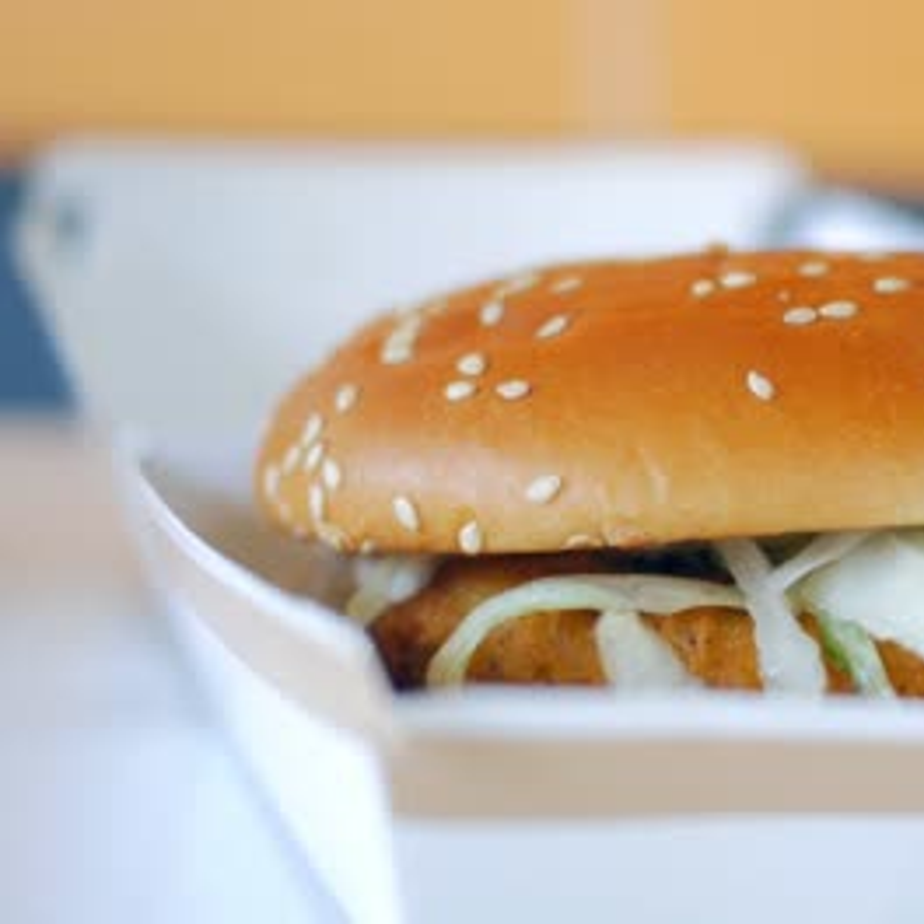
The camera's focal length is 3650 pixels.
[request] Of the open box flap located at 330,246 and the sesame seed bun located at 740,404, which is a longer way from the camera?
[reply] the open box flap
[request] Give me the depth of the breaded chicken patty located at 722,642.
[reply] approximately 381mm
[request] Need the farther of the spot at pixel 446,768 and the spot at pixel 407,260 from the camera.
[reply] the spot at pixel 407,260
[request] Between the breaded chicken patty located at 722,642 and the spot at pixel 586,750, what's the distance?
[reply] approximately 74mm
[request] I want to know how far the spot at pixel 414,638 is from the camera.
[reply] approximately 402mm
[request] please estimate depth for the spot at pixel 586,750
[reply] approximately 308mm
